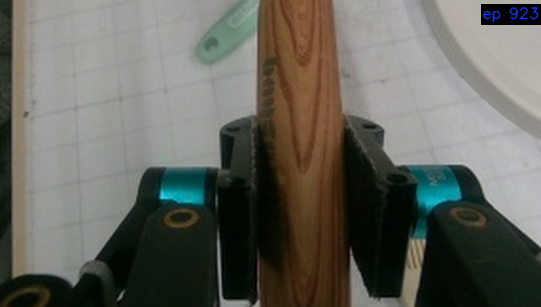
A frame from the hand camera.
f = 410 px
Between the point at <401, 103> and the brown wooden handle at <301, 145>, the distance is 5.4 inches.
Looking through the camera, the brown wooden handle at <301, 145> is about 3.1 inches away.
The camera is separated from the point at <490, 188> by 7.4 inches.
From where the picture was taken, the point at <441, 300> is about 2.6 inches away.
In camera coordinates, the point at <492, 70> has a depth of 7.6 inches.
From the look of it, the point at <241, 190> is 2.7 inches from the camera.
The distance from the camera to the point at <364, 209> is 2.9 inches.
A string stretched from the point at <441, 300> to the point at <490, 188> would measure 5.6 inches.
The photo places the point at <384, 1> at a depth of 8.6 inches.
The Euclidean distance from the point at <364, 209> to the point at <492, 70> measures 6.1 inches.
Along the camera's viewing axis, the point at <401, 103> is 7.9 inches out.
